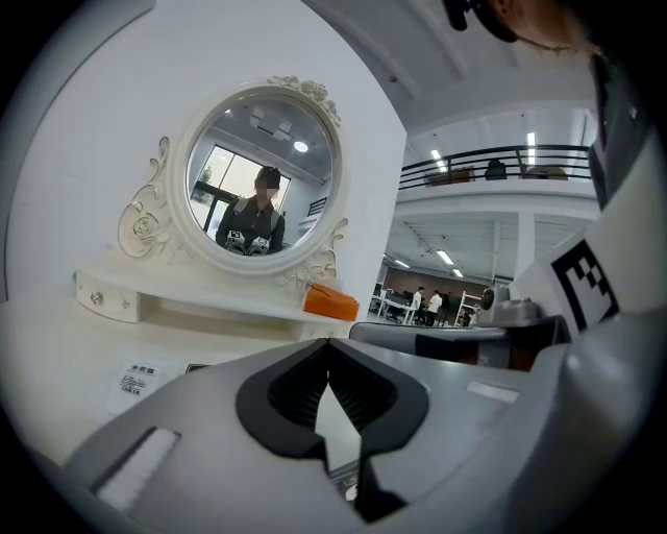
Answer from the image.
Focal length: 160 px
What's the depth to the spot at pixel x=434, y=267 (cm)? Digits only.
438.8
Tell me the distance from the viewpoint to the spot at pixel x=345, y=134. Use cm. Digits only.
49.0
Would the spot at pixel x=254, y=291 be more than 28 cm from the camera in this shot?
yes
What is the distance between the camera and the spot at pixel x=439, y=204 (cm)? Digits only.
212.3
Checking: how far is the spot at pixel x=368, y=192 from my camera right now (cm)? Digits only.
63.6
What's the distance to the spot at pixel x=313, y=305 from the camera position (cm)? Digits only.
41.2
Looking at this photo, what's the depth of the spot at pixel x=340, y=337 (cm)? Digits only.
45.3
